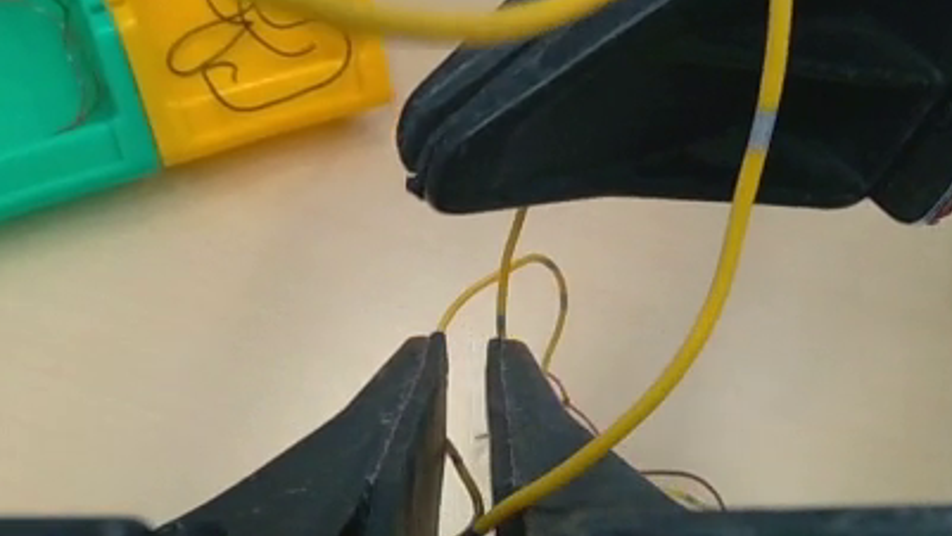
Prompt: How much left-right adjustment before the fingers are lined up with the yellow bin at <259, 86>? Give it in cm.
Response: 11.1 centimeters left

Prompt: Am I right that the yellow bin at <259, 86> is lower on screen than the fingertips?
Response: no

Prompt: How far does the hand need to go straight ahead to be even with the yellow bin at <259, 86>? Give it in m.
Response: 0.268 meters

